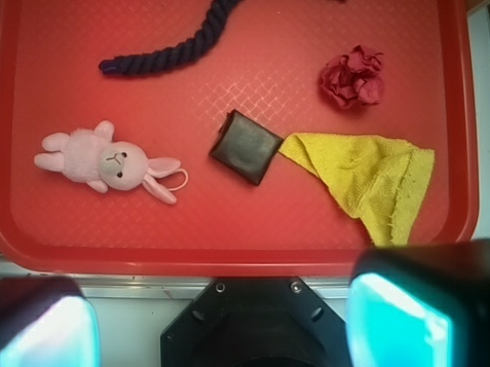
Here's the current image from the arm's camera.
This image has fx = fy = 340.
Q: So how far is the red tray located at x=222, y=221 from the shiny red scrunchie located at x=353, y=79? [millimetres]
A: Best guess: 143 millimetres.
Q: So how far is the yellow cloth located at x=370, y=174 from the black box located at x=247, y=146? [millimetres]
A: Best guess: 99 millimetres.
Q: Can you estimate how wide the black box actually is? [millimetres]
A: That'd be about 41 millimetres.
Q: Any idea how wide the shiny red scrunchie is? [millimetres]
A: Around 44 millimetres across.
